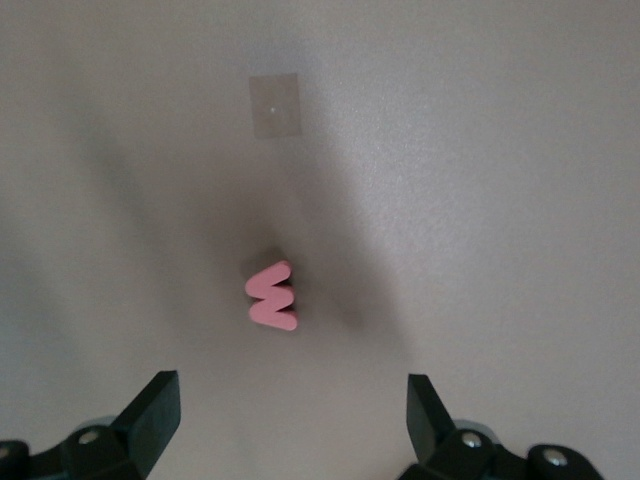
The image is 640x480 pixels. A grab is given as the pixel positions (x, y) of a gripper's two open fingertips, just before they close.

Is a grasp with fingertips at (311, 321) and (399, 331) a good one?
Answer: No

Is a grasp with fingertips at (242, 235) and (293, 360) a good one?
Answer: Yes

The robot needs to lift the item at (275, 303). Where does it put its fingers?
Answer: [[230, 302], [313, 289]]

